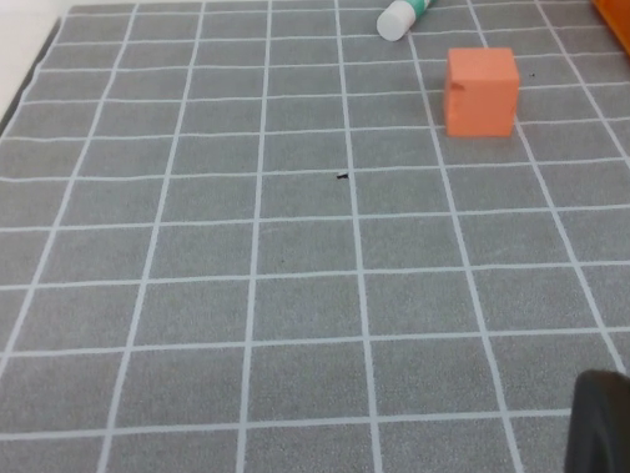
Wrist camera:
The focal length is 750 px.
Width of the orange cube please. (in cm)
3.8 centimetres
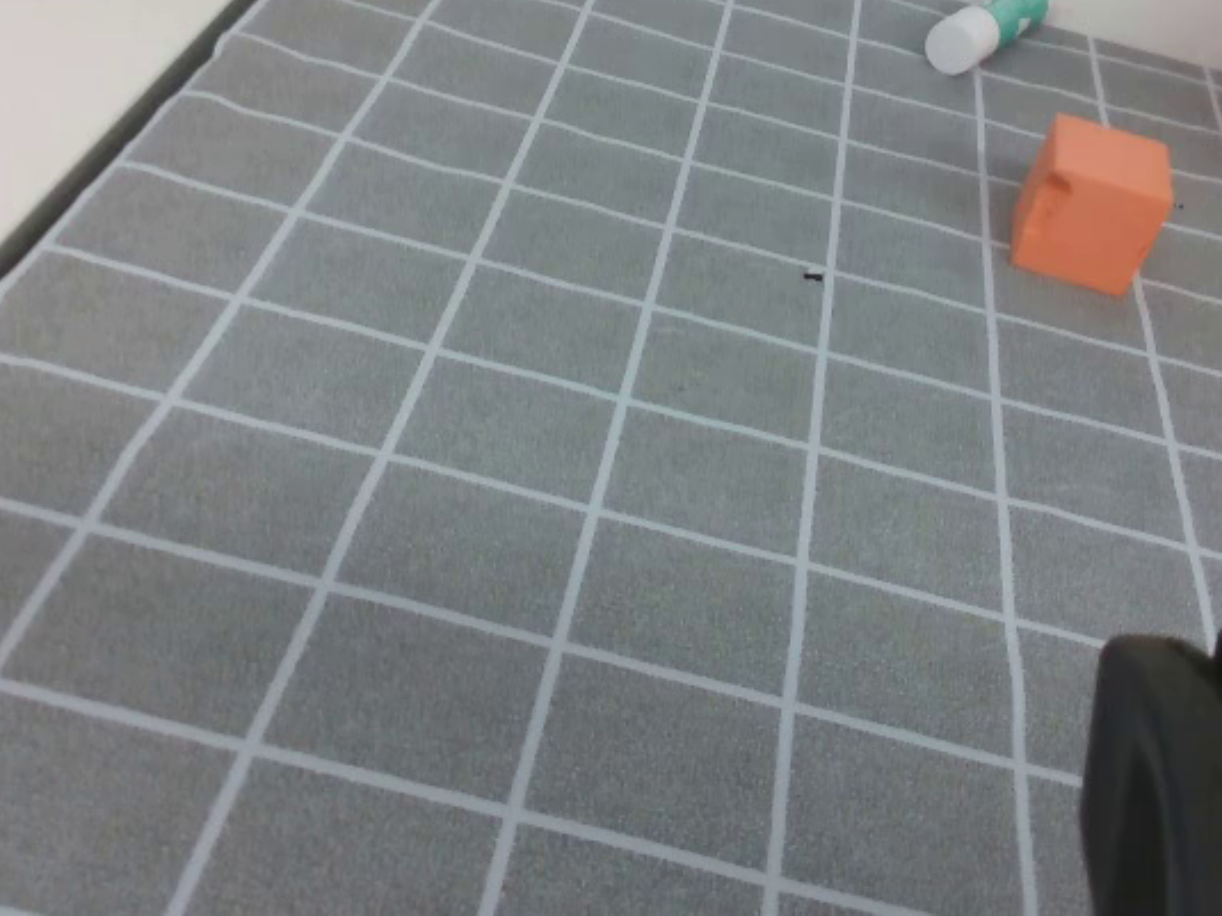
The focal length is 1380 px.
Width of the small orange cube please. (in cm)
4.2 centimetres
